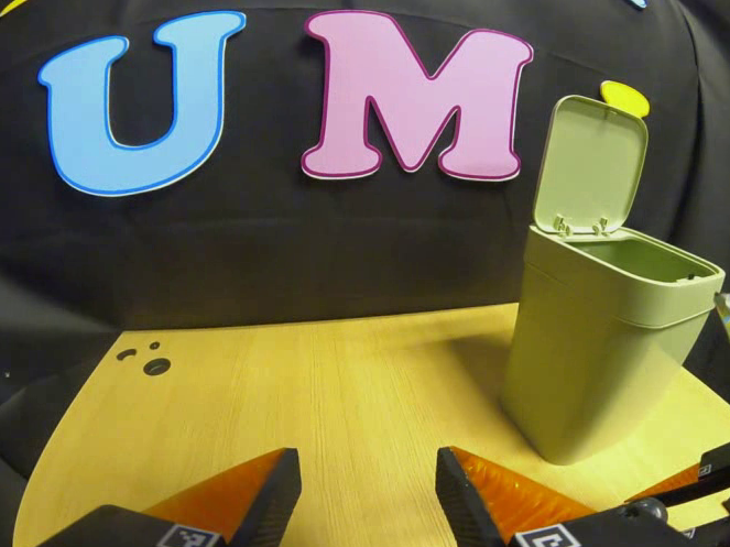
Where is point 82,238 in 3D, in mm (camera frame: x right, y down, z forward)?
(-450, -74, 426)

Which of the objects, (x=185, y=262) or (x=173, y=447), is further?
(x=185, y=262)

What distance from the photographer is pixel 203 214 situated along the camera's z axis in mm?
459

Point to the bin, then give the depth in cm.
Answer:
[606,354], 26.1 cm

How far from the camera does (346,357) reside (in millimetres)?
559

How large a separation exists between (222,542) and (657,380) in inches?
16.60

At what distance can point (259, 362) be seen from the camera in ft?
1.780

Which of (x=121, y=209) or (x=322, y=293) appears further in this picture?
(x=322, y=293)

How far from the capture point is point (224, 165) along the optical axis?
0.422 m

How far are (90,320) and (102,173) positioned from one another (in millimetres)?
352

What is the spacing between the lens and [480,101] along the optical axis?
0.412 meters

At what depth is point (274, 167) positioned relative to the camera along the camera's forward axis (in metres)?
0.439

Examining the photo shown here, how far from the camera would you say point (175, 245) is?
1.585 ft

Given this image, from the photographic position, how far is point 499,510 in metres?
0.084

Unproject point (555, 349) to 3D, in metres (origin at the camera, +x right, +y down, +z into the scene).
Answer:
(0.208, 0.090, 0.335)

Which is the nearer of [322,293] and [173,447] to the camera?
[173,447]

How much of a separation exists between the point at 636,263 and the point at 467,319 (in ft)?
1.192

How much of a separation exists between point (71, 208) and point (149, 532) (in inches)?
21.64
